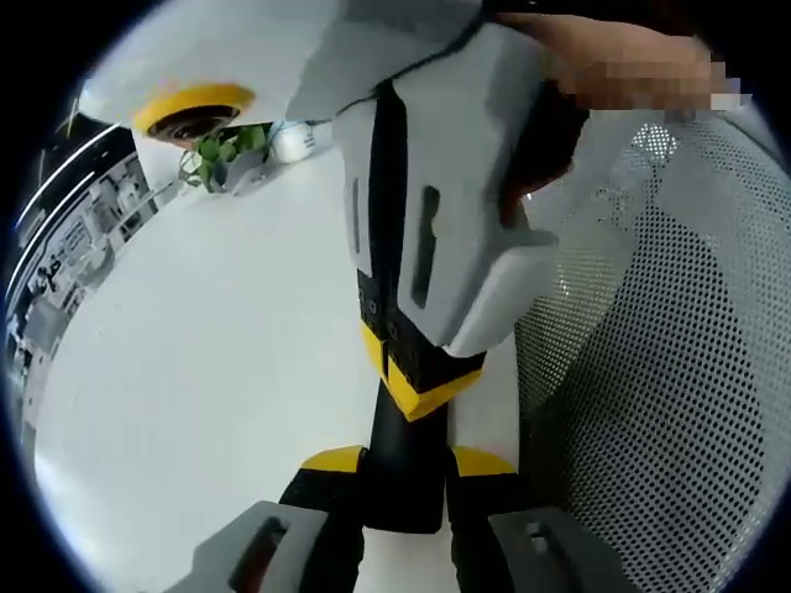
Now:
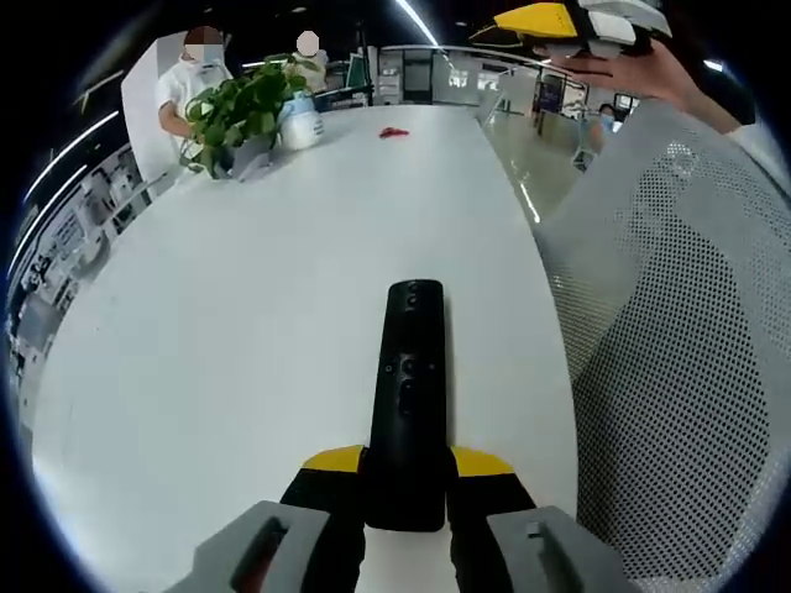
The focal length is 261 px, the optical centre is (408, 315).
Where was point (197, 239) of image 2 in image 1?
[190, 251]
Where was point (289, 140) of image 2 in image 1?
[281, 153]
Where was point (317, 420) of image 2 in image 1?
[265, 417]
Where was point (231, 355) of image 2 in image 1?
[206, 357]
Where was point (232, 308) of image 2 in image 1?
[212, 315]
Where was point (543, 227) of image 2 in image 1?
hidden
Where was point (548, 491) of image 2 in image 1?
hidden
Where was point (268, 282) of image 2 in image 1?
[243, 292]
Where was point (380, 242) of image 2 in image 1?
[343, 253]
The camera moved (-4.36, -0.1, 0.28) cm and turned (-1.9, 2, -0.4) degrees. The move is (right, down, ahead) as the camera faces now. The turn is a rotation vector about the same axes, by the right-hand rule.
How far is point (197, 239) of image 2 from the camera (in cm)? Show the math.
In image 1: (190, 251)
Lens distortion: too large to triangulate
Depth by eye ≈ 27.2 cm
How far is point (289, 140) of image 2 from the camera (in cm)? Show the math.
In image 1: (281, 153)
Lens distortion: too large to triangulate
Depth by eye ≈ 45.7 cm
